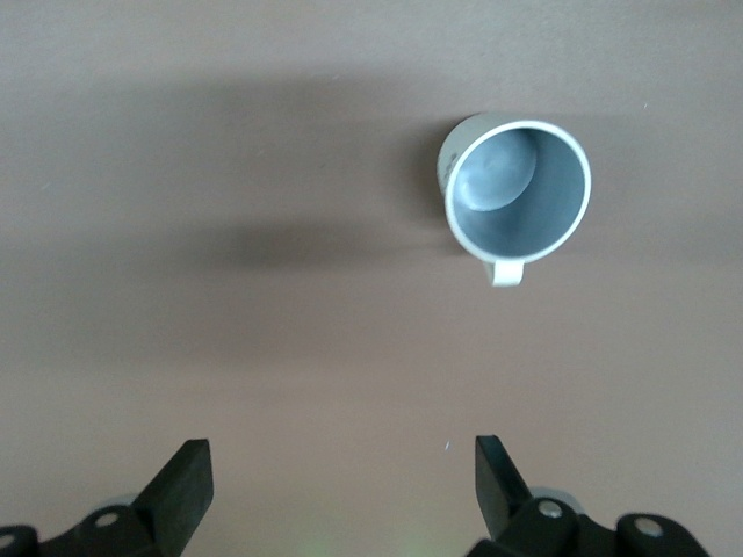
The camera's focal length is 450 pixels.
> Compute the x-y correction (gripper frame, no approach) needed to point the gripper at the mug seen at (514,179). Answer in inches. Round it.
Aligning the claw with the mug seen at (514,179) in the gripper's frame takes 5 in right and 5 in up.
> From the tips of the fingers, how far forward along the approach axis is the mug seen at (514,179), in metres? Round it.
0.19 m from the fingertips.
